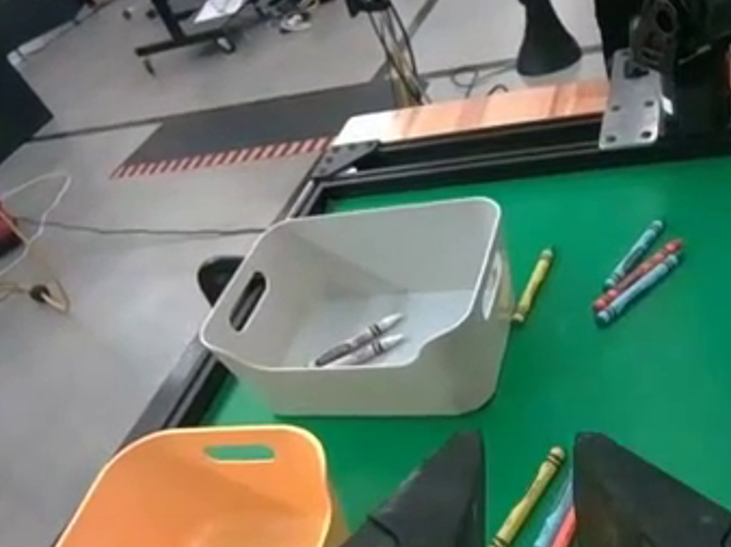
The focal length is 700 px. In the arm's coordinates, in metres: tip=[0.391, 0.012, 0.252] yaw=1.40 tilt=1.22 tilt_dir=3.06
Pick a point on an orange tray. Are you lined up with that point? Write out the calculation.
Orange tray: at (191, 517)
Going straight down, the gripper lands: below the picture
Error right in the picture ≈ -0.249 m
Error up in the picture ≈ 0.189 m
Picture right, in the arm's axes = (cos(yaw), sin(yaw)) = (cos(1.40), sin(1.40)) = (0.170, 0.985)
Picture up, in the arm's axes = (-sin(yaw), cos(yaw)) = (-0.985, 0.170)
Move = error right × picture right + error up × picture up = -0.249 × (0.170, 0.985) + 0.189 × (-0.985, 0.170) = (-0.228, -0.213) m
Target = tip + move = (0.391, 0.012) + (-0.228, -0.213) = (0.163, -0.201) m
Length of the move = √((-0.228)² + (-0.213)²) = 0.312 m
Lined up (within 0.02 m)? 0.312 ≥ 0.02, so no
